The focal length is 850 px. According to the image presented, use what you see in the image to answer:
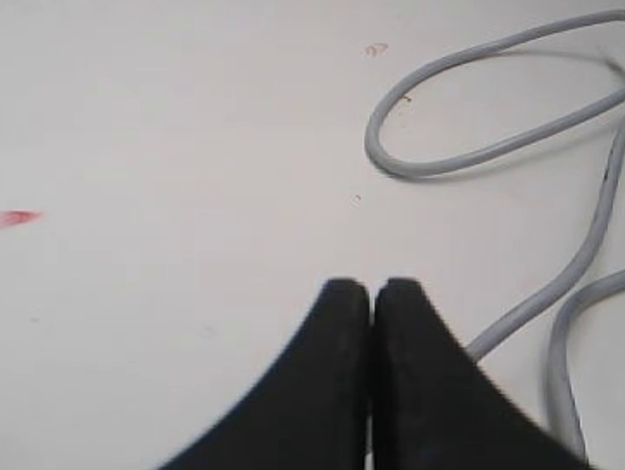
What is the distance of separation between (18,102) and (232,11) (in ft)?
0.557

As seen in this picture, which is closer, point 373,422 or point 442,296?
point 373,422

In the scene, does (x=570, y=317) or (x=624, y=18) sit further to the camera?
(x=624, y=18)

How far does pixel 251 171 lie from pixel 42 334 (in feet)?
0.449

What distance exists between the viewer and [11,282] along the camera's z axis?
405 millimetres

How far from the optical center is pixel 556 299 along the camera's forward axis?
14.41 inches

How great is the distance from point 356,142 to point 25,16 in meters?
0.307

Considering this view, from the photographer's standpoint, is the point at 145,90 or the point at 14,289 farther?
the point at 145,90

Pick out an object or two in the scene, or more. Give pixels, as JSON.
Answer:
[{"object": "looped grey cord", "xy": [618, 158]}]

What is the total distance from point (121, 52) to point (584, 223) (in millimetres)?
335

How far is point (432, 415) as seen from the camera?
0.081m

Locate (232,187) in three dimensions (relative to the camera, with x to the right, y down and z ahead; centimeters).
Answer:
(-4.2, -2.5, 44.9)

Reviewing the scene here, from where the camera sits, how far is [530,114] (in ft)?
1.576

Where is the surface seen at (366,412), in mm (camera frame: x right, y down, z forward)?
(7, 21, 106)

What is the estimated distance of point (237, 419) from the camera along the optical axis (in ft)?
0.266

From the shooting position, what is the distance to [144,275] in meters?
0.401

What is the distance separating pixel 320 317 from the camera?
104mm

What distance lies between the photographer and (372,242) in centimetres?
40.7
